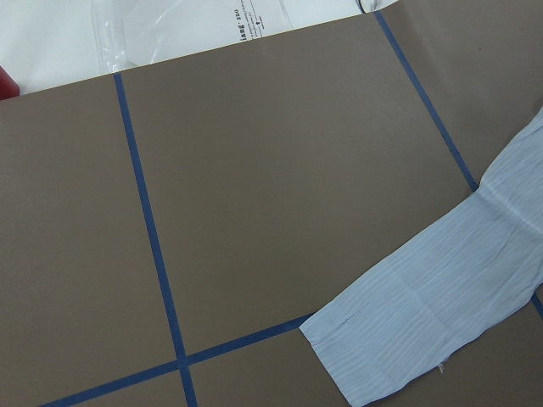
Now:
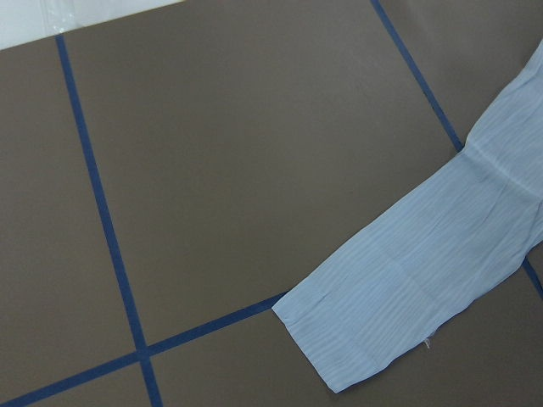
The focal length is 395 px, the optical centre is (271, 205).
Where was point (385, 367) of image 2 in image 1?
[401, 388]
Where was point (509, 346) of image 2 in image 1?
[517, 374]
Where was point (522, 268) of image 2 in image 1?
[531, 302]
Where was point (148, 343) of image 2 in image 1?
[187, 353]
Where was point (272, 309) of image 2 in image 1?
[300, 328]
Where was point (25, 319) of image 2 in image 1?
[79, 326]
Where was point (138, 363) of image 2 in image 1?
[178, 370]
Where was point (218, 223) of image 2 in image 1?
[253, 247]
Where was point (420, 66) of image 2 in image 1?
[439, 112]
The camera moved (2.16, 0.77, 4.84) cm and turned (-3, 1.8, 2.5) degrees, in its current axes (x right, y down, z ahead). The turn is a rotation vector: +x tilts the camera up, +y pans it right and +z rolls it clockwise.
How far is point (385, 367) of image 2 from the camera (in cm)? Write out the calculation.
Same point in image 1: (401, 388)
Lens distortion: small
With the camera's turn undone = (401, 388) rotated by (3, -1.8, -2.5) degrees = (392, 356)
Shift in y = 356 - 367 = -11 px
Pixels from centre = 356 - 205 = 151 px
Depth = (focal length * move down - pixels from centre * move ahead) / shift = (395 * 0.77 - 151 * 4.84) / (-11) = (304.15 - 730.84) / (-11) = -426.69 / (-11) = 38.8 cm
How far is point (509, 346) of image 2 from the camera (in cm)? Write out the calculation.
Same point in image 1: (517, 374)
Lens distortion: small
With the camera's turn undone = (517, 374) rotated by (3, -1.8, -2.5) degrees = (502, 337)
Shift in y = 337 - 346 = -9 px, too small to triangulate
Estimated depth ≈ 39.3 cm
